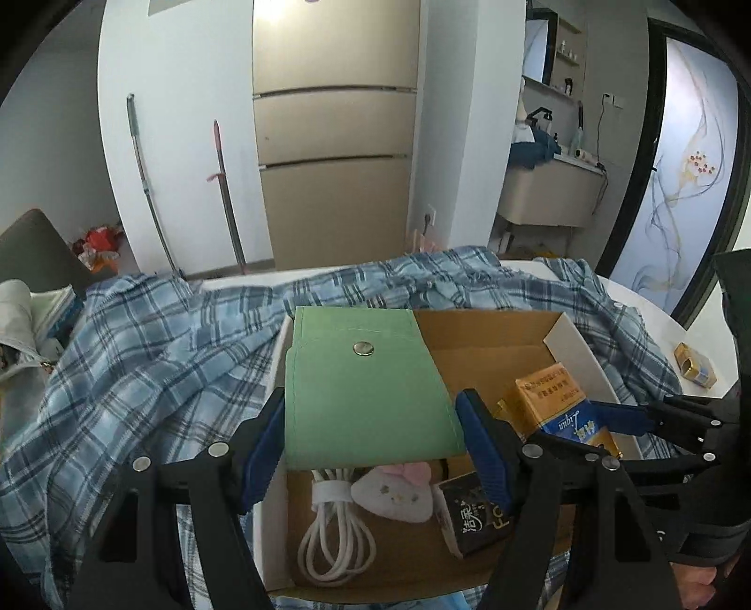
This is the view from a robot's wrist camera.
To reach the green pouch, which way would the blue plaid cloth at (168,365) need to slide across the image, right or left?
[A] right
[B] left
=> A
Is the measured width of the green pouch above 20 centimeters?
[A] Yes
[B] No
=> B
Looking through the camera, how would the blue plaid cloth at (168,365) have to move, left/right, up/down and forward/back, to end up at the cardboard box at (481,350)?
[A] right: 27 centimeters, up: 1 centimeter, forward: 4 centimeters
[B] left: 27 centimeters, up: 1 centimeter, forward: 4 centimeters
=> A
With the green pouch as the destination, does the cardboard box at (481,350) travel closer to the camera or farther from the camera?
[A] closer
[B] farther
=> A
